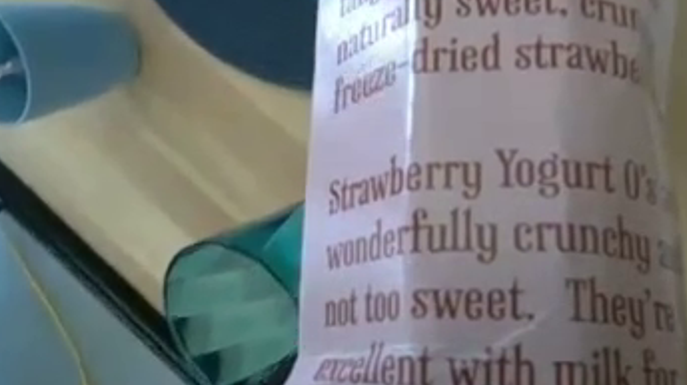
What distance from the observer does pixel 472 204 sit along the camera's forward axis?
0.063 m

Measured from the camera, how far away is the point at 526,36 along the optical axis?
0.067m

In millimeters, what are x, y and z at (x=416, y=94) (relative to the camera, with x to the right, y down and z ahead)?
(8, -10, 68)

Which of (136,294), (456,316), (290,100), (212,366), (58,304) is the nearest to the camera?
(456,316)

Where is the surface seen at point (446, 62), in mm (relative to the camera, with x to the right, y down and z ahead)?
(11, -13, 68)

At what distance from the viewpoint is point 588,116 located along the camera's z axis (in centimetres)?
6.4

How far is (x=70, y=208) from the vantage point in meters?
0.601

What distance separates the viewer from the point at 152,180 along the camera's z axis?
0.531m

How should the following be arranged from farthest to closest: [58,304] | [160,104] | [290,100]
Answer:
[58,304]
[160,104]
[290,100]

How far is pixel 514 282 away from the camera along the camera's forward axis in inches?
2.33

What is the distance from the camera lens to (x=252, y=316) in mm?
347

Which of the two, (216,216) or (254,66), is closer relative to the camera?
(254,66)

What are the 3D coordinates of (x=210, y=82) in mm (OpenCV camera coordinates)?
(-94, -76, 467)

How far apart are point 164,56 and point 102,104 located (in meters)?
0.088

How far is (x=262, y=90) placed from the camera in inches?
17.49

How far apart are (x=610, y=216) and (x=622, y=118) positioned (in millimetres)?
10

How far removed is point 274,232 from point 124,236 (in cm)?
31.5

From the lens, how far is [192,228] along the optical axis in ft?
1.717

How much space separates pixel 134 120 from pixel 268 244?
0.276 metres

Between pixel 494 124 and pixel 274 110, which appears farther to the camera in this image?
pixel 274 110

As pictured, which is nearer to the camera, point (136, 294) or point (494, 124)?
point (494, 124)

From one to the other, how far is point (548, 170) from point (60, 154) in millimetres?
588
